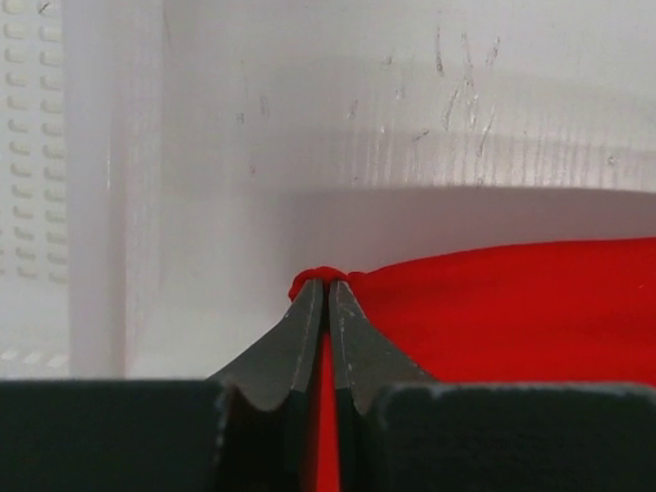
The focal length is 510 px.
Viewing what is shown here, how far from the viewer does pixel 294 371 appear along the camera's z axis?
8.3 centimetres

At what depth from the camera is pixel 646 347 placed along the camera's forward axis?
210 mm

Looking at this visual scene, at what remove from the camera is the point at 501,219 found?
20.2 cm

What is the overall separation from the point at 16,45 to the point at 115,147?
2.23 inches

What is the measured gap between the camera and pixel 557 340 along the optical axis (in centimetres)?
21.2

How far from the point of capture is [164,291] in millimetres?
230

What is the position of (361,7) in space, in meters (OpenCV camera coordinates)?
(0.012, -0.088, 0.187)

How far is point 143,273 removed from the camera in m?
0.23

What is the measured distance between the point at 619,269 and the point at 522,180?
5.2 centimetres

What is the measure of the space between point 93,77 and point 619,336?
24.1 centimetres

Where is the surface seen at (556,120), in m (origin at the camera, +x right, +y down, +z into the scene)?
(0.086, -0.047, 0.189)

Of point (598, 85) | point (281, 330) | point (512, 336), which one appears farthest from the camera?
point (512, 336)

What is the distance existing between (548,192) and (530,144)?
0.066 feet

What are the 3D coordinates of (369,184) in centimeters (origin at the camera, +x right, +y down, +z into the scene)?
(1.7, -2.4, 20.5)

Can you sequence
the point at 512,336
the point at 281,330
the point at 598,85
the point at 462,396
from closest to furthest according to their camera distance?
1. the point at 462,396
2. the point at 281,330
3. the point at 598,85
4. the point at 512,336

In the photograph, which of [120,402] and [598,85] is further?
[598,85]

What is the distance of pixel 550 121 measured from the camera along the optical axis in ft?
0.62

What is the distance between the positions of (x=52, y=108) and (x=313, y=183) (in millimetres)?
114

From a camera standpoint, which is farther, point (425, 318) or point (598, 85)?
point (425, 318)

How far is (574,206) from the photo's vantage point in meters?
0.20

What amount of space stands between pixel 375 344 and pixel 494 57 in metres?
0.14

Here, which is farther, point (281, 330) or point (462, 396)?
point (281, 330)

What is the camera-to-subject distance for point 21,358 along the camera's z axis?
252 millimetres
